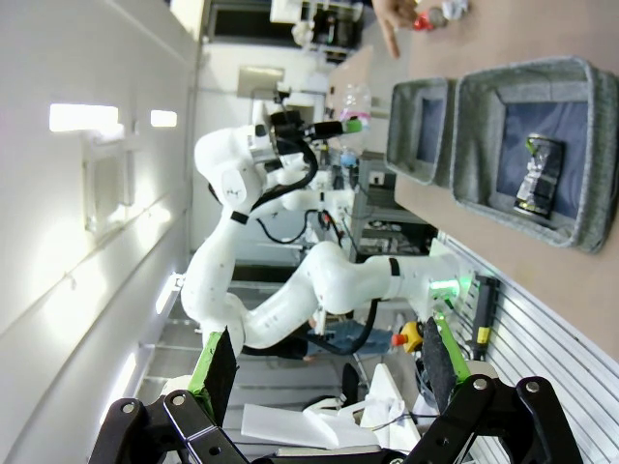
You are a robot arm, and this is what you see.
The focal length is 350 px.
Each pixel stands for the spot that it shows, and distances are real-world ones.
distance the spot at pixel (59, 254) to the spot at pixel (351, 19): 14.4 feet.
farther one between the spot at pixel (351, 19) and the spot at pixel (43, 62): The spot at pixel (351, 19).
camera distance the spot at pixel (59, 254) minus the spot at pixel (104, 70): -1.3 feet.
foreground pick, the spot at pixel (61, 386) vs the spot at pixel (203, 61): The spot at pixel (61, 386).
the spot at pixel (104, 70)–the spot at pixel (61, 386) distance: 8.0 feet.
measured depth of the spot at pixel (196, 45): 15.8 feet.
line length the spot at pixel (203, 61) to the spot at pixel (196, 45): 1.0 feet.
